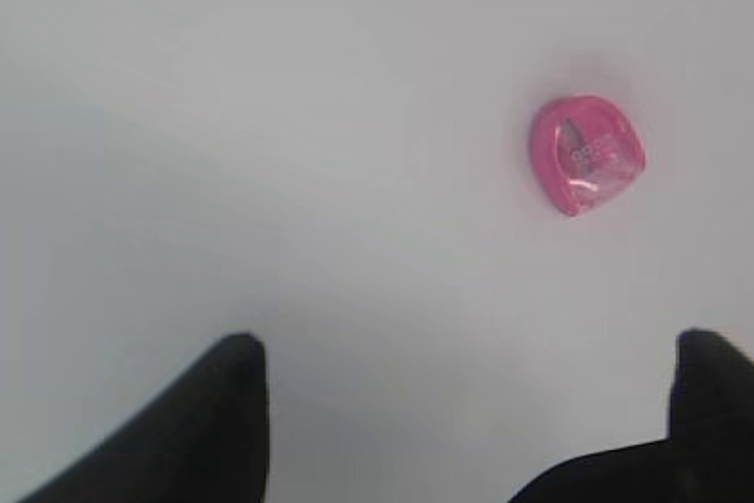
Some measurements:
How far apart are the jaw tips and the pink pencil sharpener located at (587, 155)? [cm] 20.5
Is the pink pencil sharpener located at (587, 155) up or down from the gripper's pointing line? down
